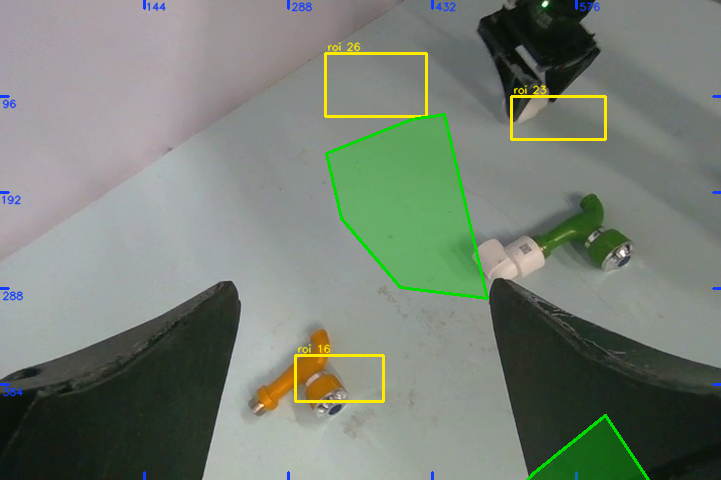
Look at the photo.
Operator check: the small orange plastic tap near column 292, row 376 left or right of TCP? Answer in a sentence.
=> In the photo, the small orange plastic tap near column 292, row 376 is found to the left of the gripper.
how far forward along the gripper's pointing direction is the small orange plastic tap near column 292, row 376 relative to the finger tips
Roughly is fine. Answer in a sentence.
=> Ignoring sideways offset, the small orange plastic tap near column 292, row 376 is ahead of the fingertips along the approach axis by 10 cm.
